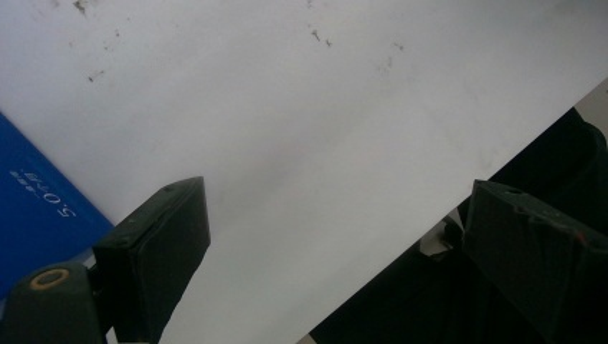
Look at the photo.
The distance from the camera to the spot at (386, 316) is three hundred forty-three millimetres.
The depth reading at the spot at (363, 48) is two hundred seventeen millimetres.
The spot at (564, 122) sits three hundred forty-six millimetres from the camera.
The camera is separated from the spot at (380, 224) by two hundred twenty-nine millimetres.
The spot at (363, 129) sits two hundred twenty-one millimetres from the camera.
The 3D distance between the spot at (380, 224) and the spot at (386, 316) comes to one hundred seventy millimetres.
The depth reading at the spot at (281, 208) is two hundred sixteen millimetres.
